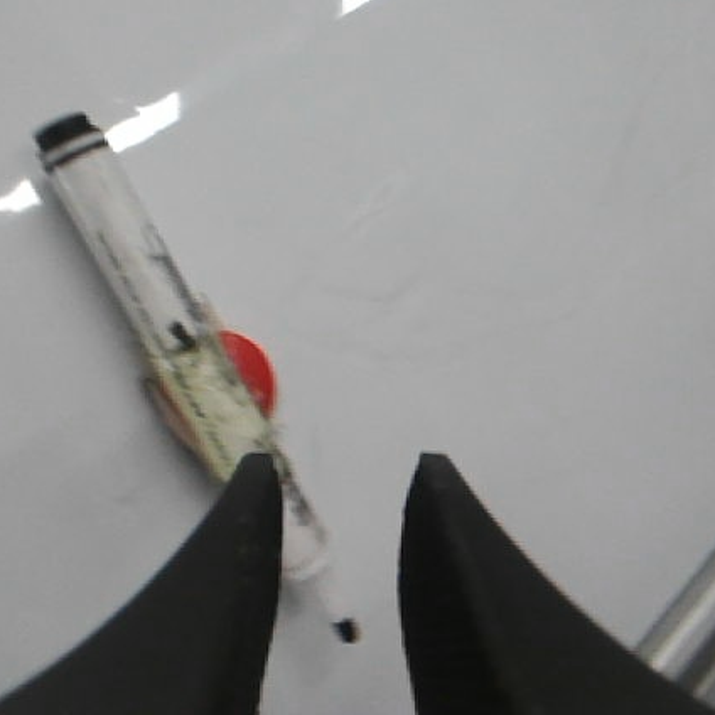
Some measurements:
Determine how far the end effector tips are from the marker located at (198,390). Report lengths in mm.
Answer: 78
